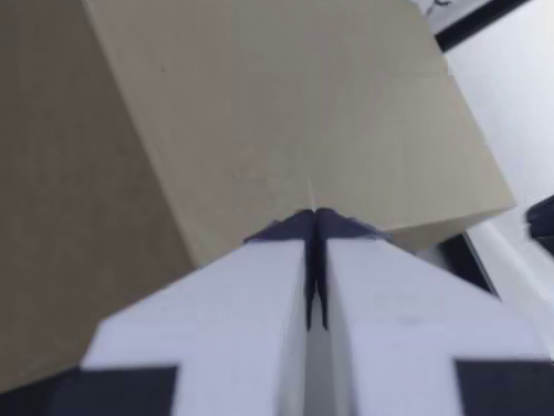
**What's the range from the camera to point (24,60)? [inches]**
9.2 in

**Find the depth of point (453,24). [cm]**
70.5 cm

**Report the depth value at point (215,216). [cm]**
22.2 cm

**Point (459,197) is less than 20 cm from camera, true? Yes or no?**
no

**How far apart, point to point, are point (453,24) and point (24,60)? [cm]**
55.7 cm

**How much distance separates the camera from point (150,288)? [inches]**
8.4 in

